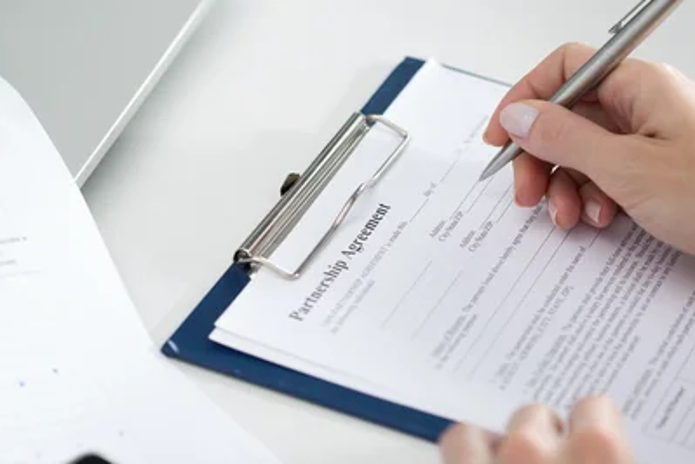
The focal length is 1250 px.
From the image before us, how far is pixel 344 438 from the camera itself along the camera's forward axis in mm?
688

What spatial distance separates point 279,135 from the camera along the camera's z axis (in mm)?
901

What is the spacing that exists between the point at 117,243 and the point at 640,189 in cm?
34

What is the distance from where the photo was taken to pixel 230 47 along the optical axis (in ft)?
3.23

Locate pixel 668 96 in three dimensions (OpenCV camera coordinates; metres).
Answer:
(0.20, -0.08, 0.78)

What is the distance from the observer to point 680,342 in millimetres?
715

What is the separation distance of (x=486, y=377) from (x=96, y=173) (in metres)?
0.33

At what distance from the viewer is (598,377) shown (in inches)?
27.4

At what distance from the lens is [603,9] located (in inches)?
39.3

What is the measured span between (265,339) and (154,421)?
85 mm

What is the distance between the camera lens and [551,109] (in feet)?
2.61

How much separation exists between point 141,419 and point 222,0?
457 millimetres

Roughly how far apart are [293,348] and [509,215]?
0.18 m

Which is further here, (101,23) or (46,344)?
(101,23)

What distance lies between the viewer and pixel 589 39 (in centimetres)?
97

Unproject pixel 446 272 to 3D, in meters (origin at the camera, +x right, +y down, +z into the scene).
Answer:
(0.06, 0.03, 0.77)

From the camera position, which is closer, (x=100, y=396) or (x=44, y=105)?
(x=100, y=396)

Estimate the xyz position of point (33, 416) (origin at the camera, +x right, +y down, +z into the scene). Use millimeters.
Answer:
(-170, 100, 679)

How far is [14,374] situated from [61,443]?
59 mm

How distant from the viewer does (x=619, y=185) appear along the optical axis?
77 cm

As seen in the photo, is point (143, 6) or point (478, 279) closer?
point (478, 279)
